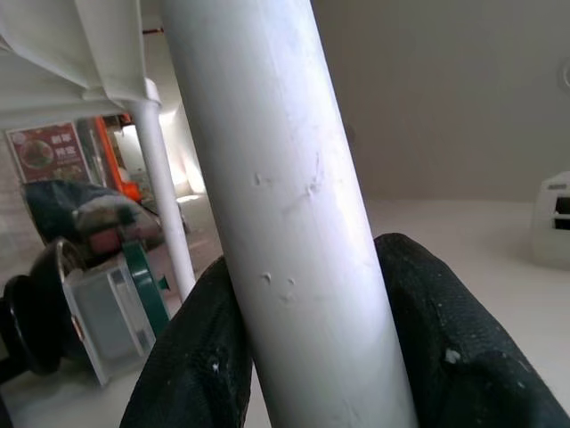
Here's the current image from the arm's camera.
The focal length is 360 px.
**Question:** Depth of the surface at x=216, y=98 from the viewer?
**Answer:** Roughly 0.064 m

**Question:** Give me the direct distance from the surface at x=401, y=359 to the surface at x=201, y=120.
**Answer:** Roughly 0.059 m

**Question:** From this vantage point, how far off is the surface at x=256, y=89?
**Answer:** Roughly 0.062 m

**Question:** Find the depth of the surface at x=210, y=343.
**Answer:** Roughly 0.064 m

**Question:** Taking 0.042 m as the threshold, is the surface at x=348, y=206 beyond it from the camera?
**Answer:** Yes

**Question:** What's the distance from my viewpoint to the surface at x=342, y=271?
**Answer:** Roughly 0.065 m

